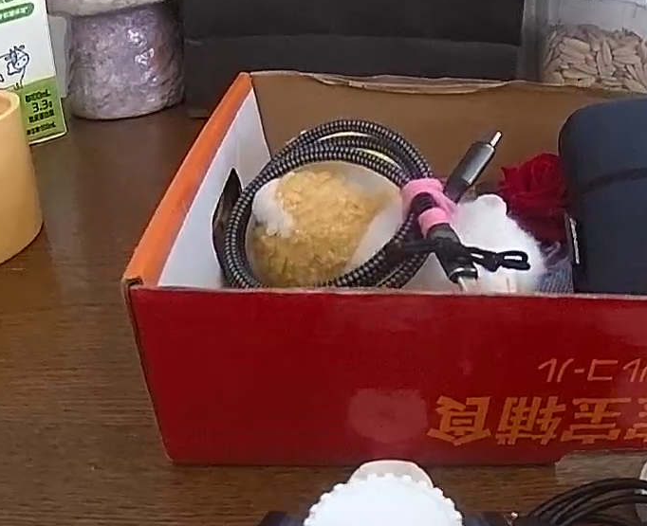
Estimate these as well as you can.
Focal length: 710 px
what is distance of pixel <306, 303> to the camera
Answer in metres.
Approx. 0.188 m
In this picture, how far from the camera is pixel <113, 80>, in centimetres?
Approx. 54.4 cm
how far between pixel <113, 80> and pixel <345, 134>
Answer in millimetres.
Approx. 321 mm
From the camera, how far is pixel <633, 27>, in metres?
Approx. 0.494 m
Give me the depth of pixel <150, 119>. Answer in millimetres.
Approx. 551 mm
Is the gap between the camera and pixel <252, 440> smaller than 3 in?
No
